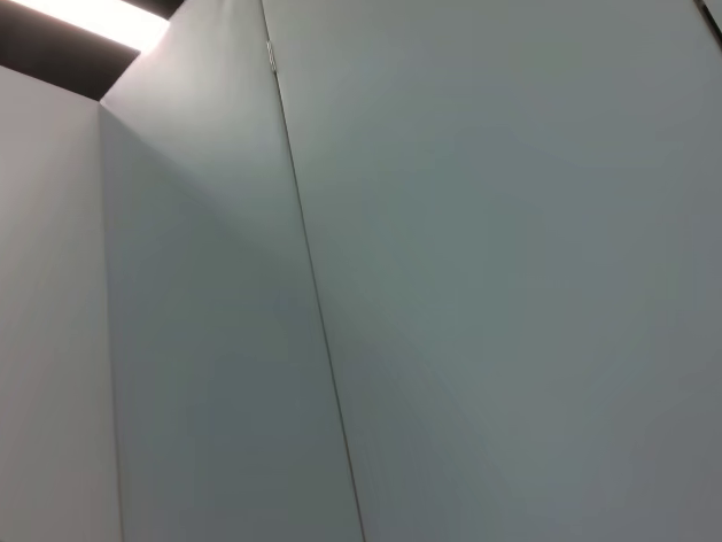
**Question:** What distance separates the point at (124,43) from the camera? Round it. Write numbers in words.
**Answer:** Two hundred fifty-three centimetres

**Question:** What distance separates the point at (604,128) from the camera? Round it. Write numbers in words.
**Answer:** Forty-nine centimetres

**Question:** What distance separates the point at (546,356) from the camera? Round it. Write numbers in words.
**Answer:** Forty-nine centimetres

